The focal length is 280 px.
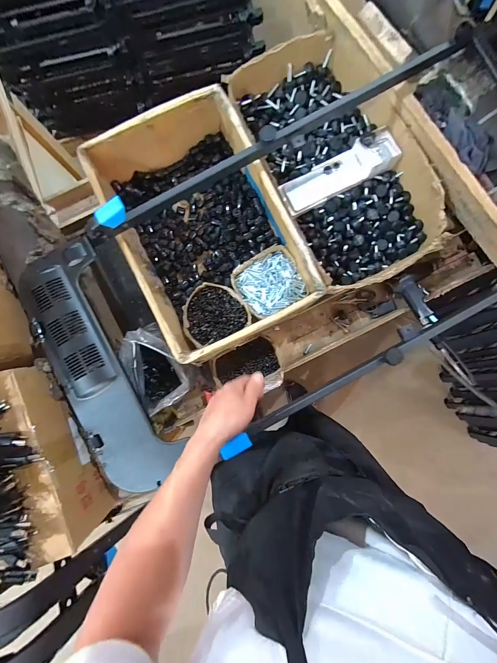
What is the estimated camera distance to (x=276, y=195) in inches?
23.74

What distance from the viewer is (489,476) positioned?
4.330 feet

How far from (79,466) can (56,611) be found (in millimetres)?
219

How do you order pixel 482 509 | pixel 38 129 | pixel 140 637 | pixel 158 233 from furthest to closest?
pixel 482 509 → pixel 38 129 → pixel 158 233 → pixel 140 637

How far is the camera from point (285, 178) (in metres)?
0.726

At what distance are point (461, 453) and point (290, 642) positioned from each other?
1.642 m

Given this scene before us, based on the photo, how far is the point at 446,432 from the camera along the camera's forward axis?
145.8cm

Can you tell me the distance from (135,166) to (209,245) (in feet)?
0.879

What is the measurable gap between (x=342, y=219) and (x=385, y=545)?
684 mm

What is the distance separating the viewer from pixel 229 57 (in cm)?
120.7

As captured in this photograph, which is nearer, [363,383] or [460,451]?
[460,451]

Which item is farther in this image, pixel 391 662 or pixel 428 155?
pixel 428 155

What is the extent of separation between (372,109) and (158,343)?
0.781 m

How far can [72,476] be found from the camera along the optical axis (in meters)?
0.539

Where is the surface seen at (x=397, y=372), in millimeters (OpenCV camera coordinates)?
(848, 232, 1582)

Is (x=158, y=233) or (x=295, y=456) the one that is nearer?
(x=295, y=456)

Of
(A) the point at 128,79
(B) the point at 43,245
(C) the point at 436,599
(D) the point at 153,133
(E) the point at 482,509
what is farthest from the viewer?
(E) the point at 482,509

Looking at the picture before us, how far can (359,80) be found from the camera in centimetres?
68.4

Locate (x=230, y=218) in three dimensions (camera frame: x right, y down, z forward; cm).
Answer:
(-4.8, -29.9, 73.6)

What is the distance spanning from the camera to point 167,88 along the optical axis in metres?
1.231

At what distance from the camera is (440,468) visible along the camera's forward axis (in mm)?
1504

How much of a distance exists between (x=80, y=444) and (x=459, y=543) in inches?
25.31

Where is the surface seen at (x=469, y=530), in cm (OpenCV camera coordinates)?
(112.4, 101.1, 140.9)
